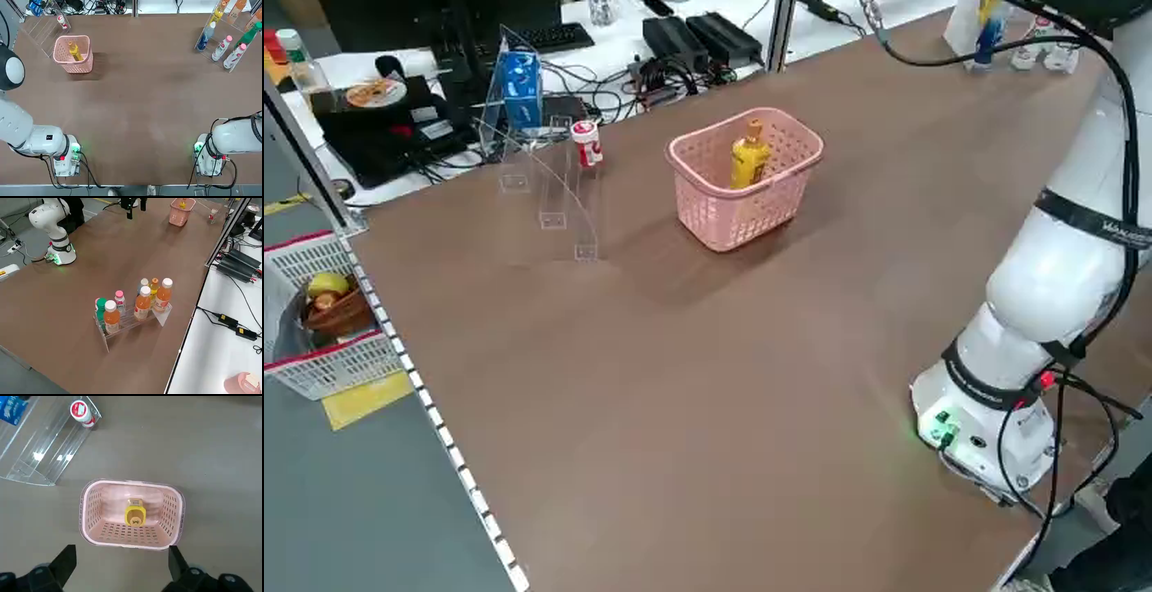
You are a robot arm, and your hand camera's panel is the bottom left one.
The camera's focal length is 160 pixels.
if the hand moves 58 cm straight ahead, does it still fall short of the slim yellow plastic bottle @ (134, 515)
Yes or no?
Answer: no
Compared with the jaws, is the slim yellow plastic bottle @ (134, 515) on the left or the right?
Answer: right
